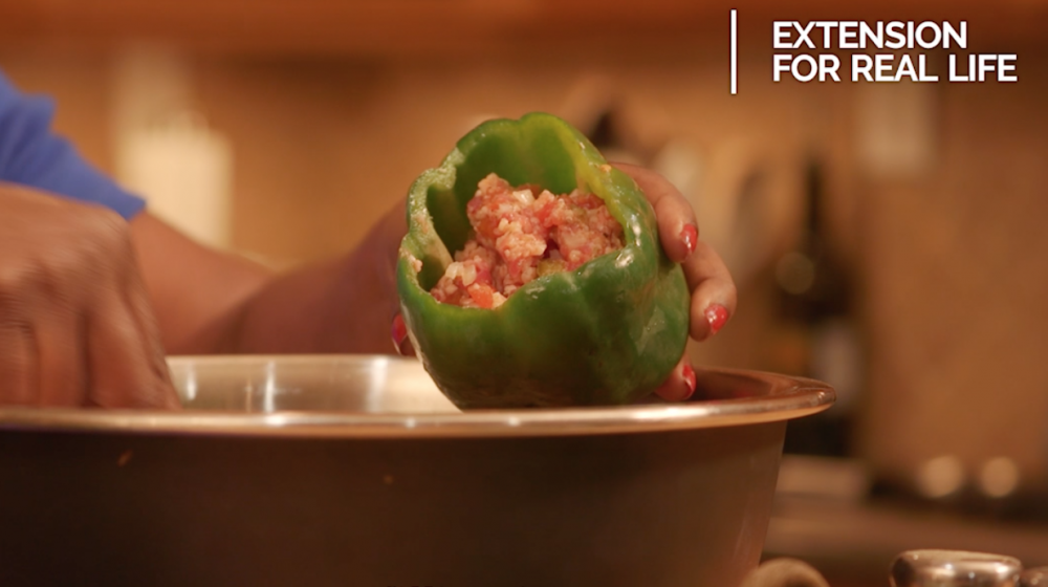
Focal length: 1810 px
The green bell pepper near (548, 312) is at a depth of 55.9 cm.
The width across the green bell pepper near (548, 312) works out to 8.9 cm.
